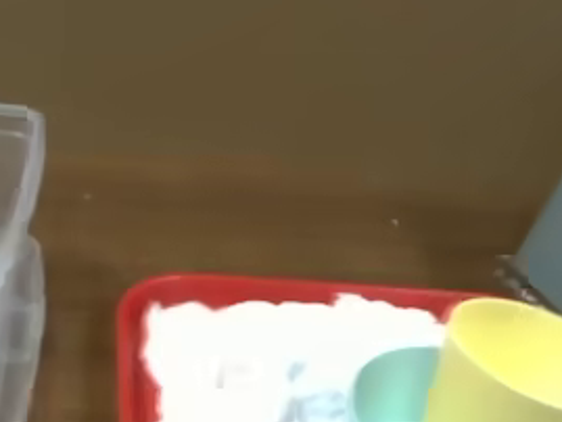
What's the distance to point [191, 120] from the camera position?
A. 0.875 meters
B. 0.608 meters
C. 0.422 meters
B.
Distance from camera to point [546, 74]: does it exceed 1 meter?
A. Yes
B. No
B.
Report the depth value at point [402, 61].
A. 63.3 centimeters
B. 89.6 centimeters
A.
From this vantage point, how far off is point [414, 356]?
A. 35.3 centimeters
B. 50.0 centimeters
A.
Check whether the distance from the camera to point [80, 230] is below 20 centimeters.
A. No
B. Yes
A.
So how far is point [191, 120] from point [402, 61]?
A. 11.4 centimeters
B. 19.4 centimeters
B.
